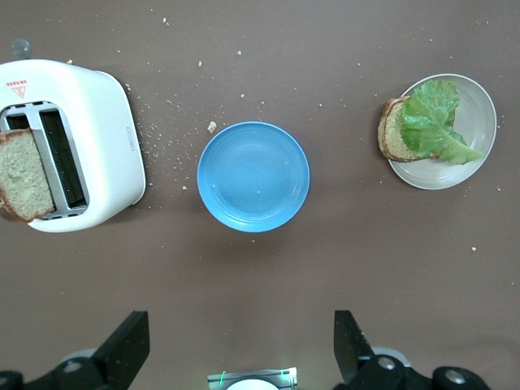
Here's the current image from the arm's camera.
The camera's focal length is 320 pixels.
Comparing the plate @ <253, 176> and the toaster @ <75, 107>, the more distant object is the plate.
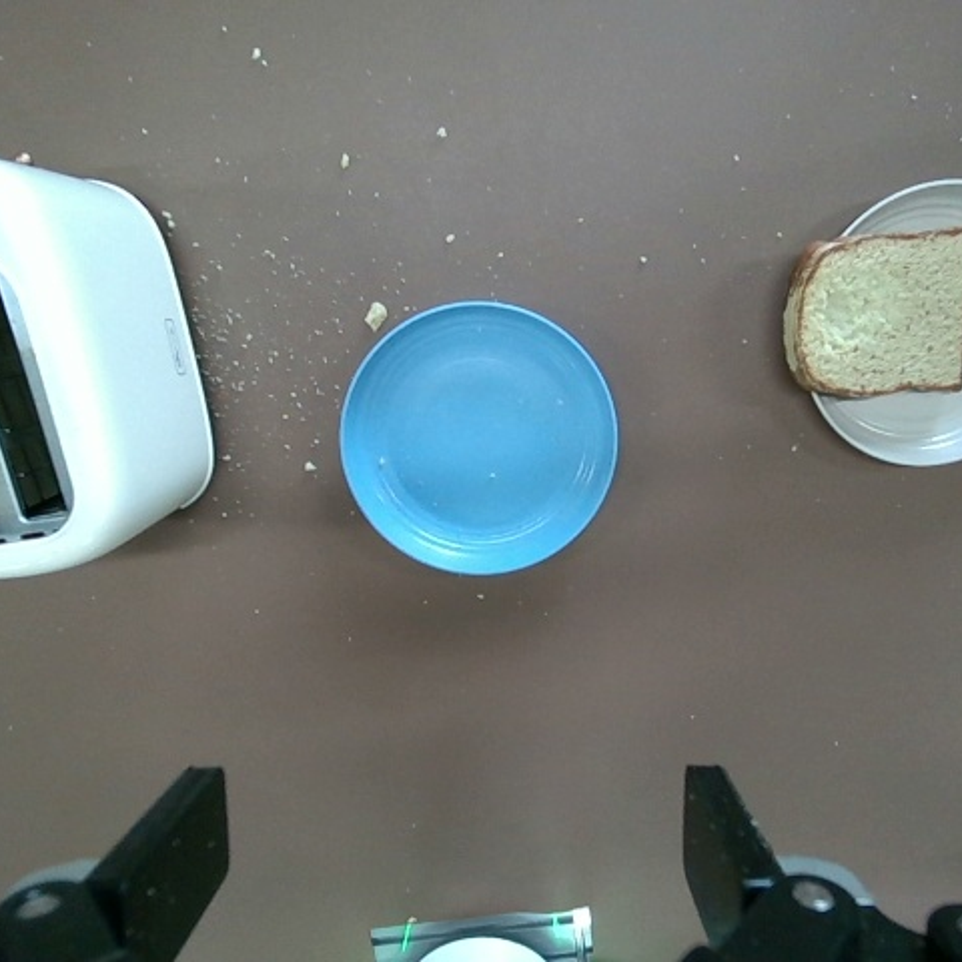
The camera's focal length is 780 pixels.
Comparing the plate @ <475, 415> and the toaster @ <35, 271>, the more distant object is the plate.
